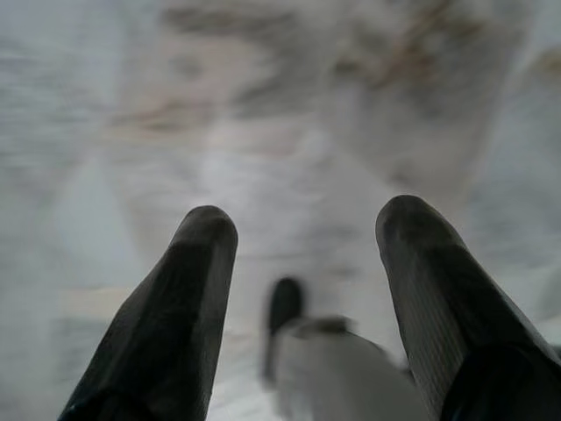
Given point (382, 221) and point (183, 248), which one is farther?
point (382, 221)

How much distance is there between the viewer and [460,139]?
753 millimetres

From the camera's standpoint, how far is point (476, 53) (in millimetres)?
761

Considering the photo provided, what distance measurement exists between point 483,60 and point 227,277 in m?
0.869

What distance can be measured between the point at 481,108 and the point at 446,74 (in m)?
0.104

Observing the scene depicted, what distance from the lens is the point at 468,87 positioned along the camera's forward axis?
75.8cm

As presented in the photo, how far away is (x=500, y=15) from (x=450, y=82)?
0.618 feet

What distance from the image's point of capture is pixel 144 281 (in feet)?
0.222

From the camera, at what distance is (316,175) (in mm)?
643

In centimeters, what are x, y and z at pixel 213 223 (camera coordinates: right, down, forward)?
(-1.8, 0.3, 8.9)

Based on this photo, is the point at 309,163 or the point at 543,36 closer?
the point at 309,163

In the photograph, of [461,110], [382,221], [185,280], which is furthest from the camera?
[461,110]

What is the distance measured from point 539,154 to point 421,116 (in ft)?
0.907

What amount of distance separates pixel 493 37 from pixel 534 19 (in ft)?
0.326

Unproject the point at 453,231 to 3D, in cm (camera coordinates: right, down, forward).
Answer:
(4.1, 0.5, 8.7)

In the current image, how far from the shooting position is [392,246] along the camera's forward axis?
0.297 feet

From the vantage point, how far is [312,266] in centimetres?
63.2

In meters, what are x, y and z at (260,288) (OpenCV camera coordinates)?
(-0.043, 0.136, 0.623)

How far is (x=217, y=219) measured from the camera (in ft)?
0.303

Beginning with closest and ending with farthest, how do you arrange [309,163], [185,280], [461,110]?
[185,280]
[309,163]
[461,110]

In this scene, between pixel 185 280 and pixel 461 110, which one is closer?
pixel 185 280

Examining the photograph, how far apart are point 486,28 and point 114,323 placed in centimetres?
93.4

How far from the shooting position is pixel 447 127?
75.1 centimetres
